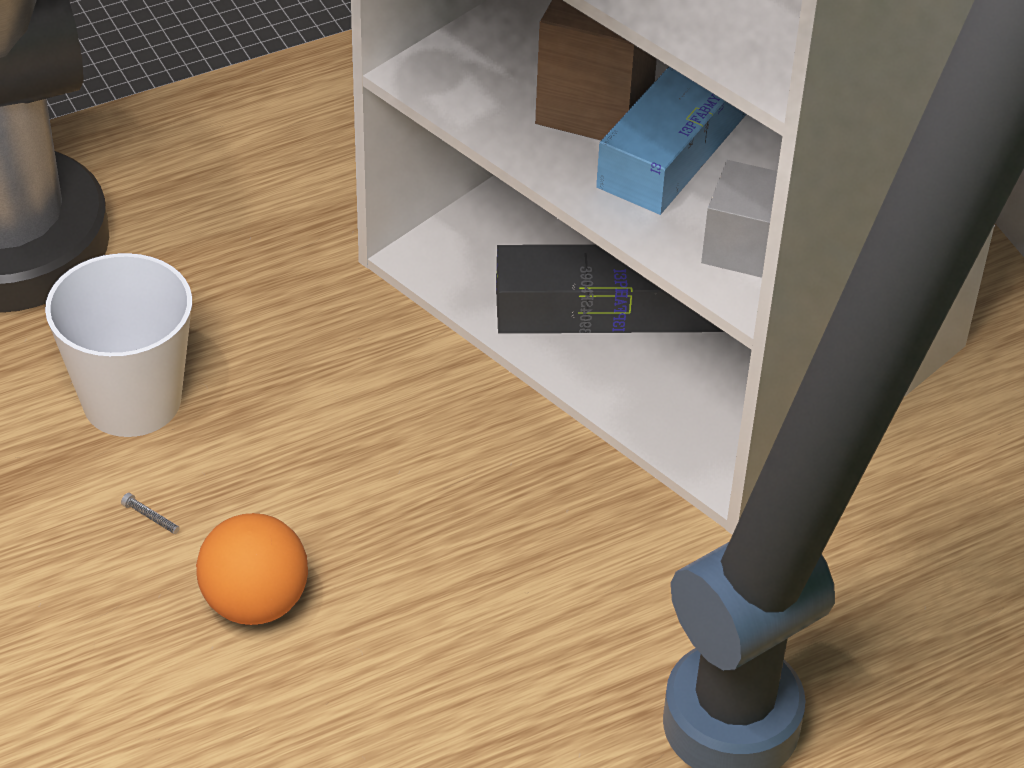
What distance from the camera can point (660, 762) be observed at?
4.479 ft

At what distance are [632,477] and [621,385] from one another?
7.3 cm

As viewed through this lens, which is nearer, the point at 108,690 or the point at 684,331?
the point at 108,690

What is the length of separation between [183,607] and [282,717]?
103 mm

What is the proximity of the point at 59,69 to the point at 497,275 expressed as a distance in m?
0.318

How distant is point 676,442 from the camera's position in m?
1.523

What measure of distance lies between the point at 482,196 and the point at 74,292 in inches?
12.57

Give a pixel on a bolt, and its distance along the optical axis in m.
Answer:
(149, 513), 1.474 m

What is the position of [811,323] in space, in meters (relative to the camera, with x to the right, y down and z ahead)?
(0.176, -0.036, 1.387)

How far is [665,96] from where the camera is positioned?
1.448m

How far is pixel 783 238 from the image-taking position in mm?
1295

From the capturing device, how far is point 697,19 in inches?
51.15

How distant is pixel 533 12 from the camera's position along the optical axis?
1.562 meters

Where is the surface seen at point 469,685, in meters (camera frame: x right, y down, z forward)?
(-0.025, 0.179, 1.399)

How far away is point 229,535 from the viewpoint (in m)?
1.389

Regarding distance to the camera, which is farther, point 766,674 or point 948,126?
point 766,674

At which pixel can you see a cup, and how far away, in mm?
(123, 321), 1542 mm

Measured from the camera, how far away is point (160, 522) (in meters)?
1.470
